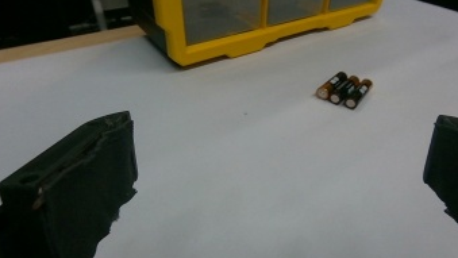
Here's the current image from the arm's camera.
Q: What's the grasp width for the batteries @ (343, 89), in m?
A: About 0.042 m
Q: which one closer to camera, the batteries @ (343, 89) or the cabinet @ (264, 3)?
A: The batteries
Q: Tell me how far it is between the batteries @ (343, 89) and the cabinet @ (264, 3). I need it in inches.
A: About 6.2 in
